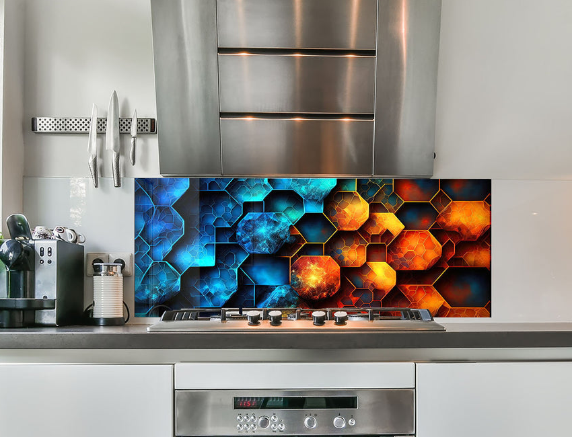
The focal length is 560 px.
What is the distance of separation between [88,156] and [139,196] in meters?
0.23

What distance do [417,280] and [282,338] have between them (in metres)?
0.76

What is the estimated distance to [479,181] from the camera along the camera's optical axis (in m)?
2.08

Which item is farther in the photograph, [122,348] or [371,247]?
[371,247]

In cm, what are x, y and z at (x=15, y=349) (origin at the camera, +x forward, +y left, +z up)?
(151, 72, -35)

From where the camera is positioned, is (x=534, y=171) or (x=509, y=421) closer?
(x=509, y=421)

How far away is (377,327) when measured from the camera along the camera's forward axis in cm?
161

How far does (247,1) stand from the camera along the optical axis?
187 centimetres

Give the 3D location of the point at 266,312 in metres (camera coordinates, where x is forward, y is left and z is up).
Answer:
(1.85, 0.06, -0.31)

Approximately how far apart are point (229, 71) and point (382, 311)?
97 cm

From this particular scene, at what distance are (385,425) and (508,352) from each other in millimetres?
390

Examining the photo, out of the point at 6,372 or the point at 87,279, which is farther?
the point at 87,279

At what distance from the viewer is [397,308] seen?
1.97 metres

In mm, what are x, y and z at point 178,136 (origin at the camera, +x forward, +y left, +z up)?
(1949, 369, 284)

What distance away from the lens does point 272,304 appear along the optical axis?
6.78 ft

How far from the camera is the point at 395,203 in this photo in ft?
6.85

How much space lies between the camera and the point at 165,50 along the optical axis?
75.1 inches

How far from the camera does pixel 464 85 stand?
2096 mm

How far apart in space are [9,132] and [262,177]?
893mm

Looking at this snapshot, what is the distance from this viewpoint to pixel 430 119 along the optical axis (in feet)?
6.35

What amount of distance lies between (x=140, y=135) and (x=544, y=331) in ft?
4.93
